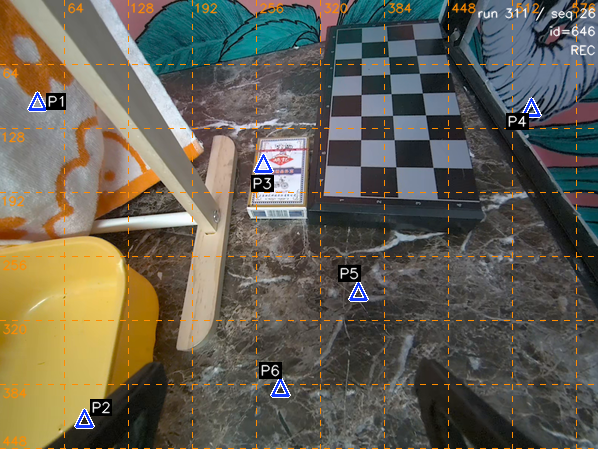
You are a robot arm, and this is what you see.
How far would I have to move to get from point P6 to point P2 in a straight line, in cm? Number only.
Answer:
15.2
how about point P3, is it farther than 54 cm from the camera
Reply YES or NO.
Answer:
NO
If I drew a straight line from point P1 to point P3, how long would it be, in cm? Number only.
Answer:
17.6
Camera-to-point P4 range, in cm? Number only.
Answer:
33.8
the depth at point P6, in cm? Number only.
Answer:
19.0
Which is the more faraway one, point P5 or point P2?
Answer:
point P5
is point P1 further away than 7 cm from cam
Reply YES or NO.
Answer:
YES
